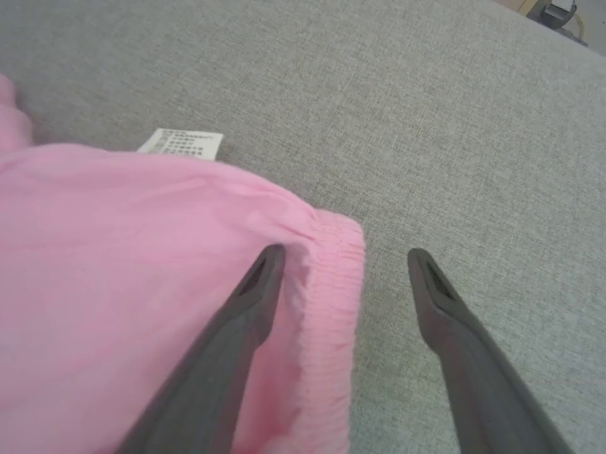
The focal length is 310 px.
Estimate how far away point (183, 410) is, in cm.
5.6
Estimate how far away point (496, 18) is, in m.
0.172
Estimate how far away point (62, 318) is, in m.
0.108
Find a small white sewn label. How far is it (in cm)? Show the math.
Position in the image: (194, 144)
Edge pixels: (148, 139), (218, 147)
Size in pixels = sqrt((218 - 148)**2 + (147 - 139)**2) = 70 px
Real size ~ 3.1 cm
Depth = focal length * real size / size in pixels = 310 * 3.1 / 70 = 13.7 cm
